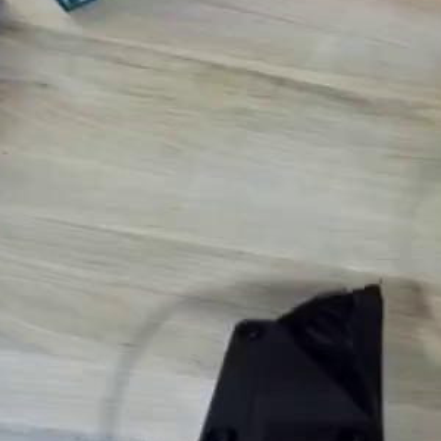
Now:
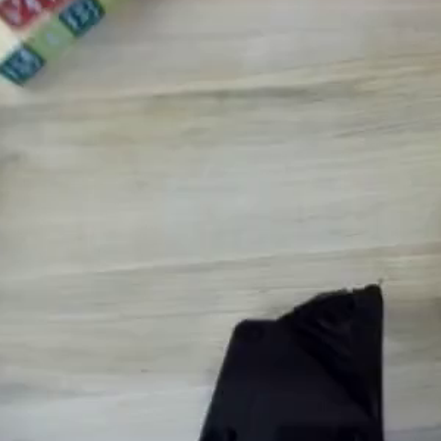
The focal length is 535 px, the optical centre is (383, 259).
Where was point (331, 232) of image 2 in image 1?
[356, 250]
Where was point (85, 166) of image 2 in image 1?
[118, 115]
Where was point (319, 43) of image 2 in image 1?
[391, 57]
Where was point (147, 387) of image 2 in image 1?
[125, 363]
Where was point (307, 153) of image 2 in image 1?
[352, 164]
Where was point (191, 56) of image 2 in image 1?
[258, 33]
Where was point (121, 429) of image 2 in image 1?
[84, 402]
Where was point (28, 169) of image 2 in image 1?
[55, 101]
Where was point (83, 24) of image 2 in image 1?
out of view
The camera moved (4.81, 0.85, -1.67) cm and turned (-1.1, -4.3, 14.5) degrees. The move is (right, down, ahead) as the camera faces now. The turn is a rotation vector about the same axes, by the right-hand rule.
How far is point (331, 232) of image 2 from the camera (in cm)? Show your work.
Same point in image 1: (356, 250)
Lens distortion: small
Corrected for the turn = (356, 250) rotated by (1.1, 4.3, -14.5) degrees = (393, 242)
Shift in x = 393 - 331 = 62 px
Pixels from centre = 393 - 383 = 10 px
Depth = (focal length * move right - pixels from centre * move ahead) / shift = (535 * 4.81 - 10 * (-1.67)) / 62 = (2573.35 - (-16.7)) / 62 = 2590.05 / 62 = 41.8 cm
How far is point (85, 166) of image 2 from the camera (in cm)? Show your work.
Same point in image 1: (118, 115)
Lens distortion: small
Corrected for the turn = (118, 115) rotated by (1.1, 4.3, -14.5) degrees = (137, 173)
Shift in x = 137 - 85 = 52 px
Pixels from centre = 137 - 383 = -246 px
Depth = (focal length * move right - pixels from centre * move ahead) / shift = (535 * 4.81 - (-246) * (-1.67)) / 52 = (2573.35 - 410.82) / 52 = 2162.53 / 52 = 41.6 cm
